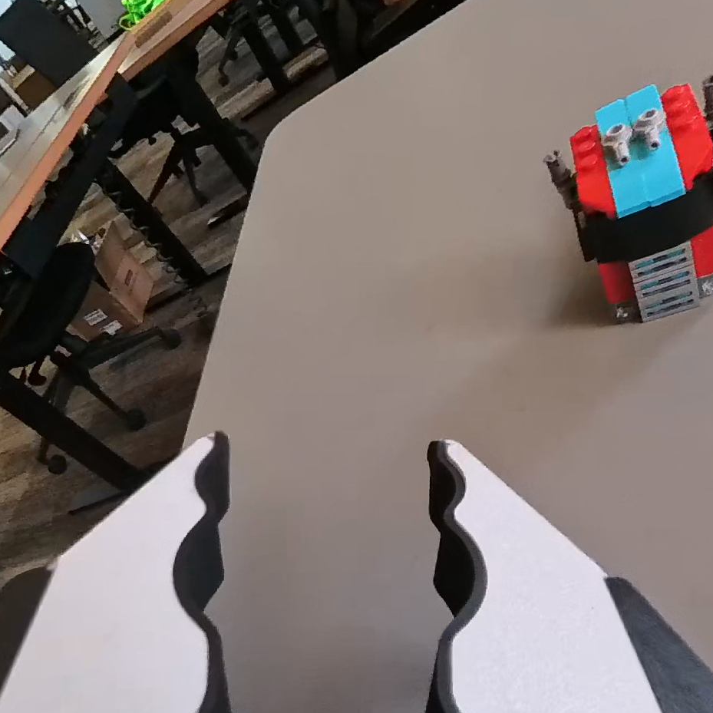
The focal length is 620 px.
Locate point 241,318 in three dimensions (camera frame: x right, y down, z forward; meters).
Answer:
(-0.064, -0.016, 0.354)

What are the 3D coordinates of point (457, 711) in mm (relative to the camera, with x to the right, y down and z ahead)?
(12, 42, 65)

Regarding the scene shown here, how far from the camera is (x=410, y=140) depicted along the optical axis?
389 mm

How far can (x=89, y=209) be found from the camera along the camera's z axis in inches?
175.45

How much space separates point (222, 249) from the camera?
8.897 feet

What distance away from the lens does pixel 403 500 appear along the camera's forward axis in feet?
0.67

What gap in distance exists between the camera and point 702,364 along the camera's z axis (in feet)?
0.61

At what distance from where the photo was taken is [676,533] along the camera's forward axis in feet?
0.50

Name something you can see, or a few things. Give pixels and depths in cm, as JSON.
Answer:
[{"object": "red model", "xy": [645, 210], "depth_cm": 18.4}]

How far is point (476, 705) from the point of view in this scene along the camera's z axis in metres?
0.07

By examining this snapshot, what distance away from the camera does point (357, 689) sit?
16.2 centimetres
